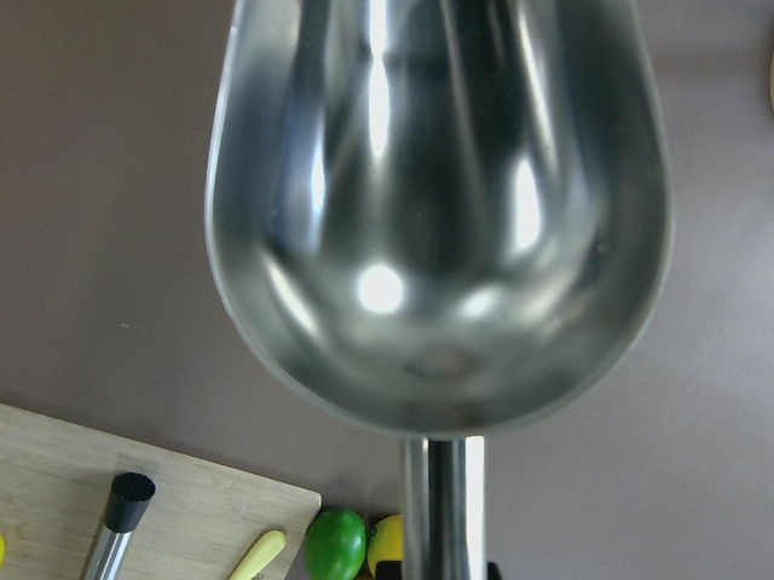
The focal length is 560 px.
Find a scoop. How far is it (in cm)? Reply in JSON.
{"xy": [439, 206], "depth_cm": 11.8}
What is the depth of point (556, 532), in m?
0.56
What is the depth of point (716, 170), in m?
0.46
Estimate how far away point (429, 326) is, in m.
0.11
